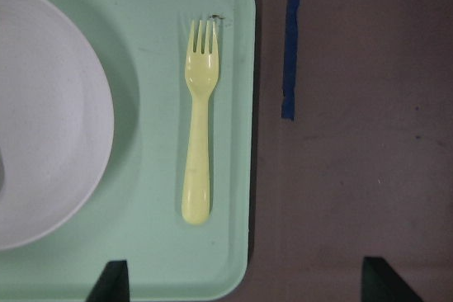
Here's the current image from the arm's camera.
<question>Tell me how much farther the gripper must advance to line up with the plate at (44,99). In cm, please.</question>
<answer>13.2 centimeters</answer>
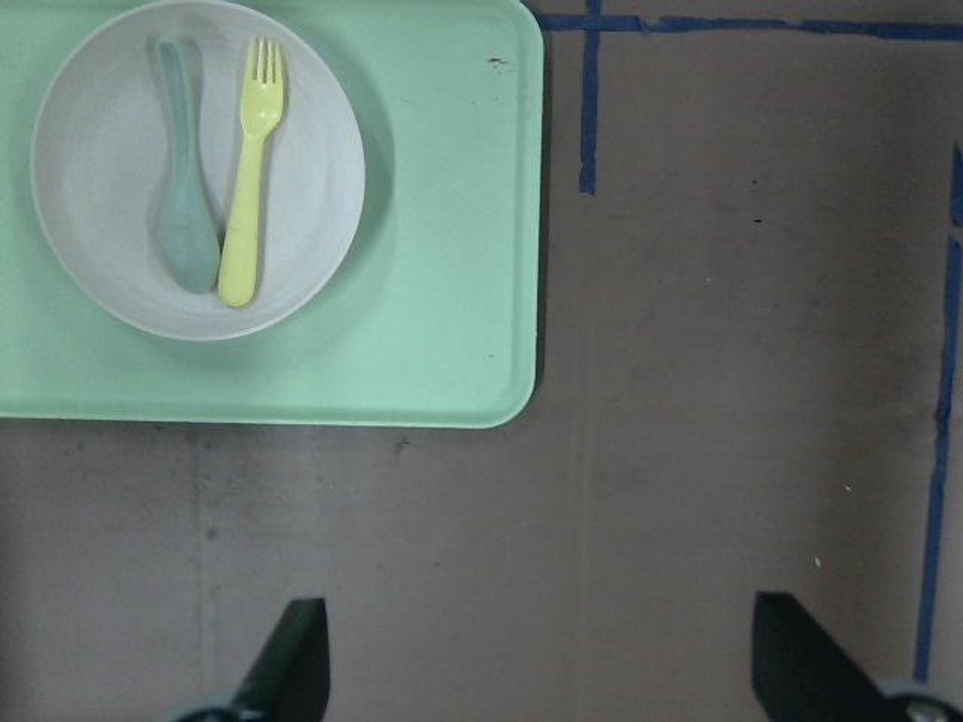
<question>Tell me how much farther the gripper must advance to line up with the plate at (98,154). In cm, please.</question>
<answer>27.9 centimeters</answer>
